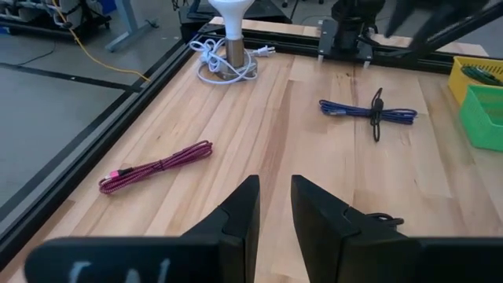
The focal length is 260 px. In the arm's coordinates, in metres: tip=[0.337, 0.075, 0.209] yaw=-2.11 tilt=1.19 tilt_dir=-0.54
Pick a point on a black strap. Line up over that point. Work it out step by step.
Black strap: at (376, 108)
Where the gripper would land: below the image
Error right in the image ≈ 0.215 m
Error up in the image ≈ 0.322 m
Image right, in the arm's axes = (cos(yaw), sin(yaw)) = (cos(-2.11), sin(-2.11)) = (-0.513, -0.858)
Image up, in the arm's axes = (-sin(yaw), cos(yaw)) = (0.858, -0.513)
Move = error right * image right + error up * image up = 0.215 * (-0.513, -0.858) + 0.322 * (0.858, -0.513) = (0.166, -0.350) m
Goal = tip + move = (0.337, 0.075) + (0.166, -0.350) = (0.503, -0.275) m
Distance to move = sqrt(0.166^2 + (-0.350)^2) = 0.387 m
Lined up to begin with (within 0.02 m)? 0.387 >= 0.02, so no
